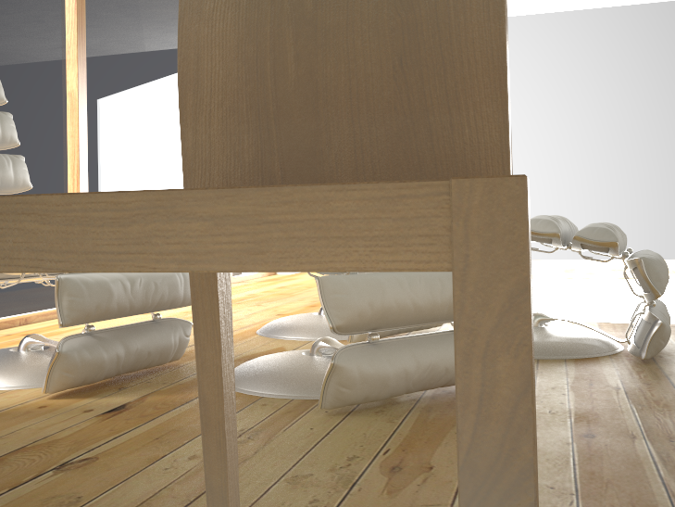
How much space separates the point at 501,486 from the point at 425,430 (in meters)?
1.25

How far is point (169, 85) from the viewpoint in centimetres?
494

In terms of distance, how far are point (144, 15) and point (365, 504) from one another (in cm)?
399

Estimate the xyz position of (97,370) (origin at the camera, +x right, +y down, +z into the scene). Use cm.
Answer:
(-61, 30, 207)

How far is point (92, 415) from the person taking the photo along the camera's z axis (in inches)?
71.5

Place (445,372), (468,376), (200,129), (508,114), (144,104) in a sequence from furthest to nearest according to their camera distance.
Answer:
(144,104), (445,372), (200,129), (508,114), (468,376)

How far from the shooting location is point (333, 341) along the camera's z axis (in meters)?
2.20

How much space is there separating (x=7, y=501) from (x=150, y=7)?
3941 mm

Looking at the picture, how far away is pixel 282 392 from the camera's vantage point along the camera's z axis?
199 cm

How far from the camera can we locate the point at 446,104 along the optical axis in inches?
32.4

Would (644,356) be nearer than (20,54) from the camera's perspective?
Yes

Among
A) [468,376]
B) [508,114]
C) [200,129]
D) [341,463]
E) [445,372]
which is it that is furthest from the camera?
[445,372]

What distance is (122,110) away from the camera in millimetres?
4389

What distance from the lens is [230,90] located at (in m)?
0.88

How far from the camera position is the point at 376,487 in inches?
51.7

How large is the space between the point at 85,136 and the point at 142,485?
2980mm

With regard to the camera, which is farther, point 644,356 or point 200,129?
point 644,356

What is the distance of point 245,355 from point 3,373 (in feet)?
2.48

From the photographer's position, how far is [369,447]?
5.08 ft

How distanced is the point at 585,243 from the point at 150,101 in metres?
3.03

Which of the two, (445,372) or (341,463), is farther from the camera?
(445,372)

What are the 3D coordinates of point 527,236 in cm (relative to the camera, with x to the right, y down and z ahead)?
(10, -1, 43)

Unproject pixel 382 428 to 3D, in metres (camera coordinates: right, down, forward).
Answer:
(0.09, 0.35, 1.68)
